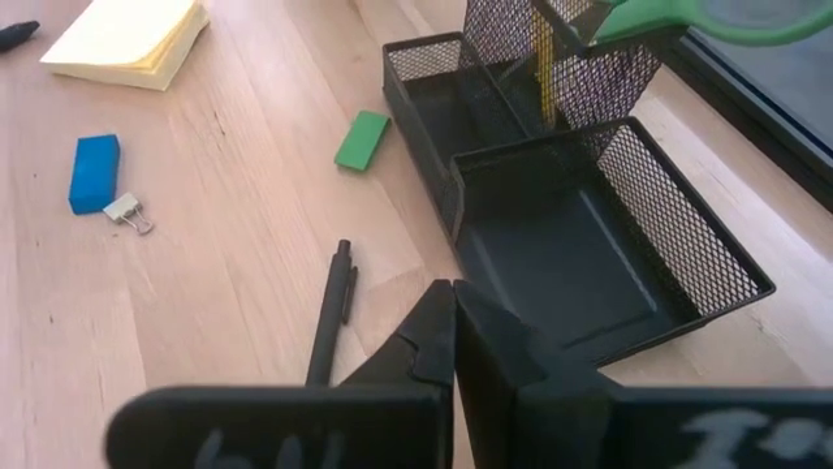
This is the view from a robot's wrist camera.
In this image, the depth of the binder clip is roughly 0.227 metres.
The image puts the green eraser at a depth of 0.259 metres.
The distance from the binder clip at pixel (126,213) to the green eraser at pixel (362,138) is 0.136 metres.
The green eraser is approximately 0.022 metres in width.
